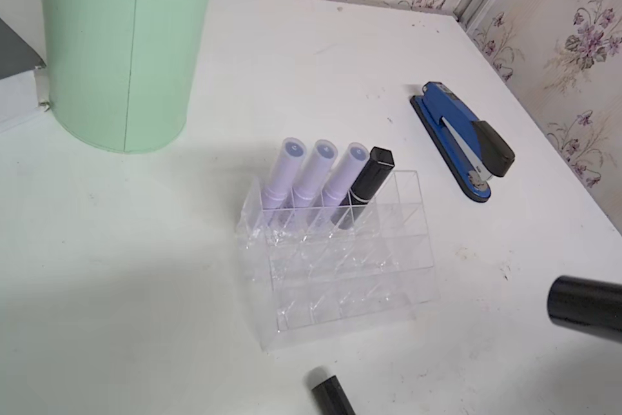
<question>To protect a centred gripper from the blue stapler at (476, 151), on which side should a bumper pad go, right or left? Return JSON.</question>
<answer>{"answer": "right"}</answer>
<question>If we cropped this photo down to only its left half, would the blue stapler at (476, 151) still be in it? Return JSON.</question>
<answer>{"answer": "no"}</answer>
